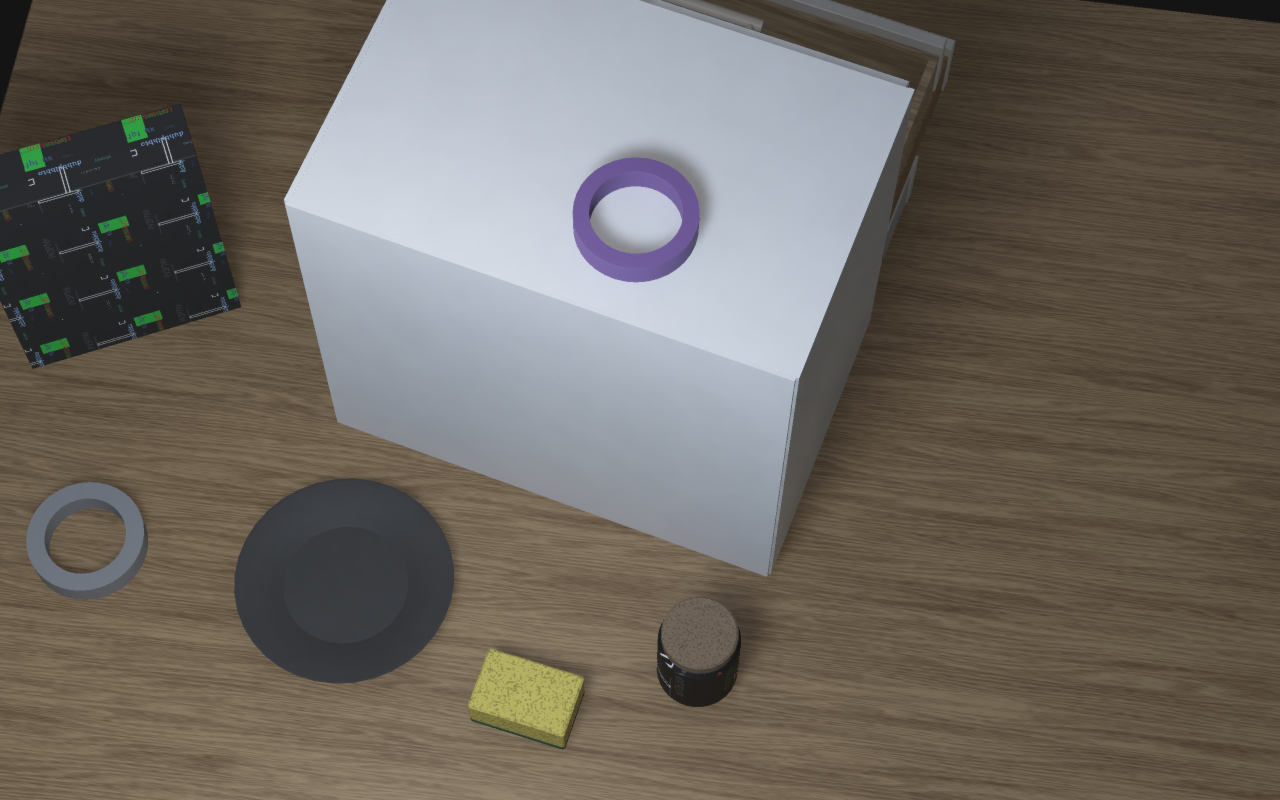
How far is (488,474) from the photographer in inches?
95.42

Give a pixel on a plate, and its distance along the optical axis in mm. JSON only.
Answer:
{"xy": [344, 581], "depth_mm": 2377}

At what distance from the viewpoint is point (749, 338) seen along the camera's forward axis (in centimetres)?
202.1

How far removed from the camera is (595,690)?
2.34 metres

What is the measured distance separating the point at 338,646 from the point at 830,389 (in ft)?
1.68

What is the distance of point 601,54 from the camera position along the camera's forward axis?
2.13 meters

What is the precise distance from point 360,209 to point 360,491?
0.41 meters

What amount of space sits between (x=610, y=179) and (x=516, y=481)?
0.45m

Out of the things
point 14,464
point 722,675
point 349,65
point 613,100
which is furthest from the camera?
point 349,65

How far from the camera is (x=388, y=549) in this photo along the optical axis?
7.845 ft

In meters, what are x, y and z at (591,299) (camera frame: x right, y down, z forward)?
(-0.039, -0.081, 2.035)

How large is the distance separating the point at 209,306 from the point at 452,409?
31.6 centimetres

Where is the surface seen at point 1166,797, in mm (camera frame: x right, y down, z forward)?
(477, 360, 2297)

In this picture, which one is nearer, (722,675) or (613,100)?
(613,100)

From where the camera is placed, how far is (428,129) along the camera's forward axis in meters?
2.10

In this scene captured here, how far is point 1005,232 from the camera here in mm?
2547

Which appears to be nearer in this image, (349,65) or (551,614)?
(551,614)

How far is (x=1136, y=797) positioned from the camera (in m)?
2.30
